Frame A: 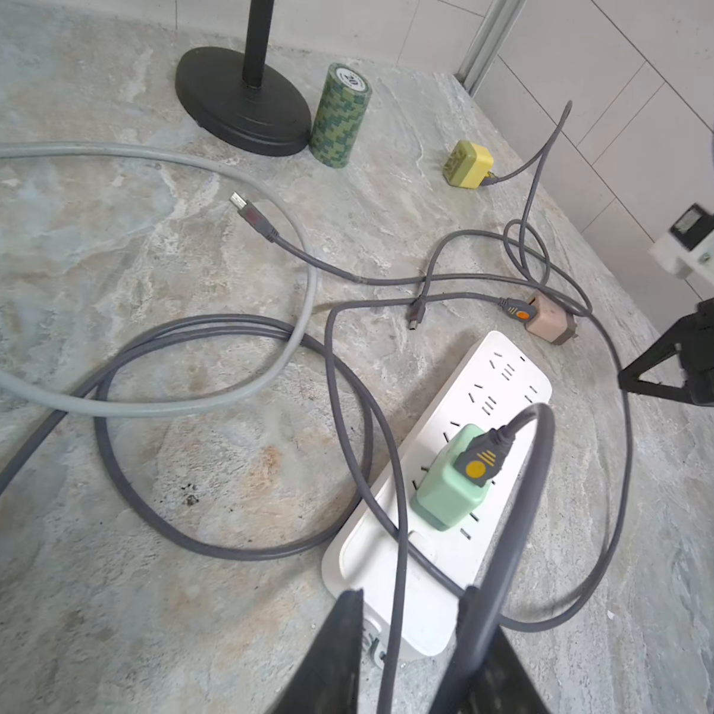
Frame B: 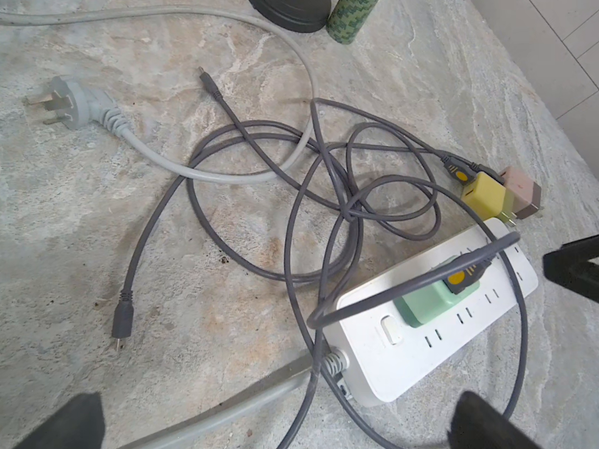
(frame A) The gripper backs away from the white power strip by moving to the left.
